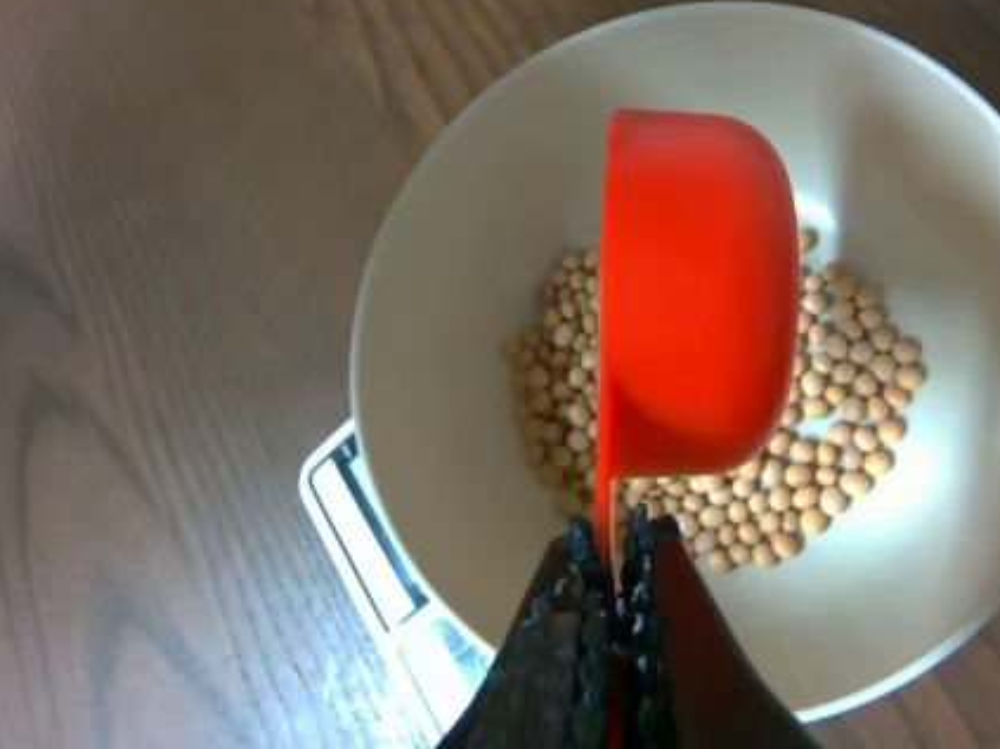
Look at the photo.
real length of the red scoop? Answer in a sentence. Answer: I'd put the red scoop at 5.5 cm.
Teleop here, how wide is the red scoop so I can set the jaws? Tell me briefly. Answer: Somewhere near 2.8 cm.
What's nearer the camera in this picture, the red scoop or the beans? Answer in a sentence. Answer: The red scoop is closest.
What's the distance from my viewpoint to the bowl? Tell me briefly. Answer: Looks like 17.6 cm.
